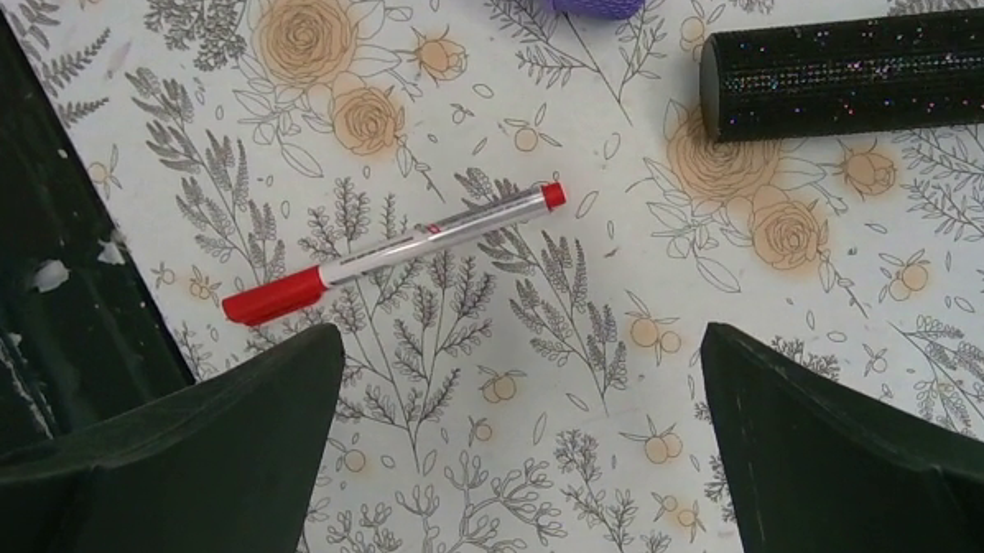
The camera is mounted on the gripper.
1. Would a block dropped immediately to the image-right of the red-capped white marker at (301,288) crowd the space between the red-capped white marker at (301,288) and the black glittery tube at (948,66)?
yes
2. Suppose the red-capped white marker at (301,288) is centered in the frame; which way should the camera turn to center the black glittery tube at (948,66) instead, left or right?
right
